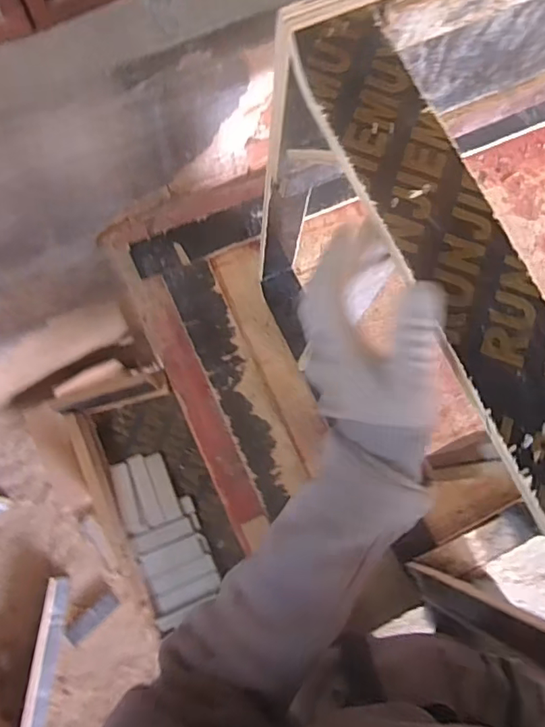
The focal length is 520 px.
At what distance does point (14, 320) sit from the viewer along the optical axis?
3.427ft

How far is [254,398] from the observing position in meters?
0.876

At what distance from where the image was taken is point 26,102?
2.106 ft

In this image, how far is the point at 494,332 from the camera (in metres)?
0.367

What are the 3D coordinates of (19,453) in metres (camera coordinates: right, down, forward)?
(-0.702, 0.249, 1.442)

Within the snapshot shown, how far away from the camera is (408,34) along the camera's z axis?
45.2 cm

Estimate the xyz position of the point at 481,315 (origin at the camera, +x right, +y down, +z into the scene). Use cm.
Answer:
(14.8, -3.4, 36.9)

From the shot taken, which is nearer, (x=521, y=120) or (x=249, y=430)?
(x=249, y=430)

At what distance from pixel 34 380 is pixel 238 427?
2.419 ft

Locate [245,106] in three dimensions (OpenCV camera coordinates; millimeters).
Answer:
(-42, -394, 799)

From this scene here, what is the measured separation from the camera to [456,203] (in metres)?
0.382

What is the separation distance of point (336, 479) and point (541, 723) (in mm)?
339

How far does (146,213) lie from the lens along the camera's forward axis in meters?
0.956

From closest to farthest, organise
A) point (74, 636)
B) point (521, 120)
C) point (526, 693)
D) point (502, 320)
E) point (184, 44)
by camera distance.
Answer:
point (502, 320), point (526, 693), point (184, 44), point (521, 120), point (74, 636)

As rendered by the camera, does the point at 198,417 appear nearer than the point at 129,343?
Yes

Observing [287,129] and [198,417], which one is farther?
[198,417]

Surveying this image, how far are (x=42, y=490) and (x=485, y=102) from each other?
1353 mm

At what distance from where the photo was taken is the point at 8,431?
4.727 feet

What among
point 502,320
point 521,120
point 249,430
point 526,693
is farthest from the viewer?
point 521,120

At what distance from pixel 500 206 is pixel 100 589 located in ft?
4.310

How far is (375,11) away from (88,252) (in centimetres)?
68.0

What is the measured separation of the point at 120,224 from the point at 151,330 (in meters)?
0.208

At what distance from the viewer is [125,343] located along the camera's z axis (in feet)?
4.683
